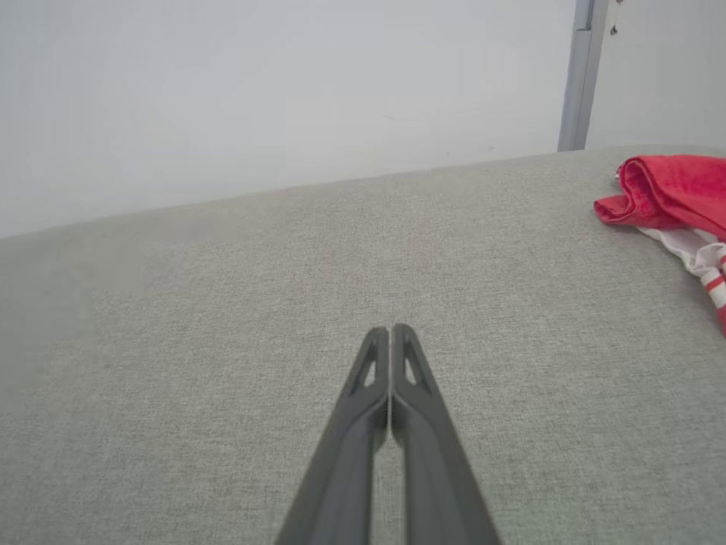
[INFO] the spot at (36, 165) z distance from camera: 0.614 meters
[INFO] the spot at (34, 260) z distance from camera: 0.388 meters
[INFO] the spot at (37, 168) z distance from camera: 0.617 meters
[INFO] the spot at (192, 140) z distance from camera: 0.593 meters
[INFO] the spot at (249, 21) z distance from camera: 0.494 meters
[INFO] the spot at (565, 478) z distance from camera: 0.146 meters
